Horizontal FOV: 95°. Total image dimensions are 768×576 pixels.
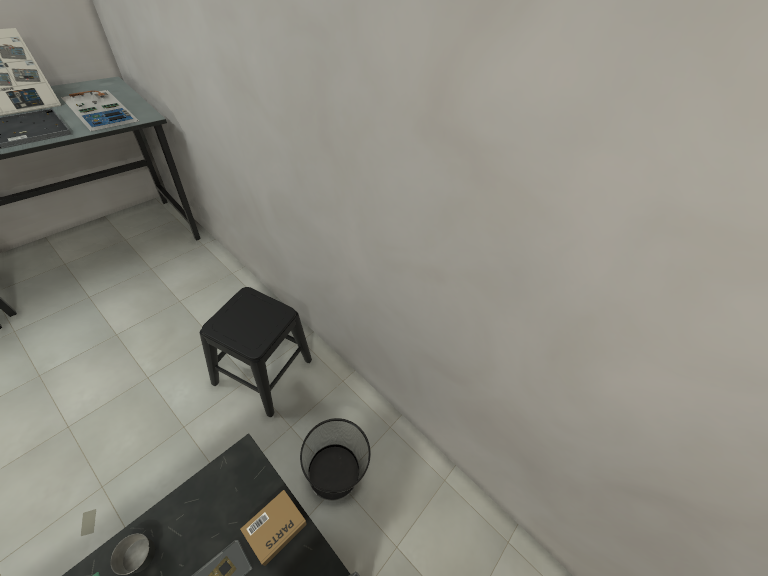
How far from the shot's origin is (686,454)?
0.790m

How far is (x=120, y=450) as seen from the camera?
1.477 m

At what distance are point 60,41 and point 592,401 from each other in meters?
2.710

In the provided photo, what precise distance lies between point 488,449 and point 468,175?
3.455ft

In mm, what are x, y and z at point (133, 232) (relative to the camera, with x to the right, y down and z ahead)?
(-1613, -357, 2275)

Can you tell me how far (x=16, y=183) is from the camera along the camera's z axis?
1911mm

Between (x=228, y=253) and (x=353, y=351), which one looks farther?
(x=228, y=253)

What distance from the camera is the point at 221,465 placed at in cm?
84.1

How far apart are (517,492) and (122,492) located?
1543 mm

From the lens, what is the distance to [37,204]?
6.670 feet

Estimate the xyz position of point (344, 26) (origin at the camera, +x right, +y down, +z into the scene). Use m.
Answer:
(-0.092, -0.612, 0.826)

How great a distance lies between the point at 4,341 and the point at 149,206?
112.9cm

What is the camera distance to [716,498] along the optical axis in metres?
0.796

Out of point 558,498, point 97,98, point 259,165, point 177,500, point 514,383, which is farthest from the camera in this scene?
point 97,98

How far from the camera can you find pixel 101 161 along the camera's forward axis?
7.030ft

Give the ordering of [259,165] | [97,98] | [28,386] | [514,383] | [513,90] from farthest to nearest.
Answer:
[97,98], [28,386], [259,165], [514,383], [513,90]

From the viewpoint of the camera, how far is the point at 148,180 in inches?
94.89

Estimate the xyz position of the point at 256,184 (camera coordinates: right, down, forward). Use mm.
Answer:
(-555, -451, 1539)

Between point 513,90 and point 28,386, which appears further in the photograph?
point 28,386

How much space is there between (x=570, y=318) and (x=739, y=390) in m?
0.302

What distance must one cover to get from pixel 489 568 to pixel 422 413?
621 mm

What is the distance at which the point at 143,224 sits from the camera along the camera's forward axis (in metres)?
2.333

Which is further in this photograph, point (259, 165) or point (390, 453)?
point (390, 453)
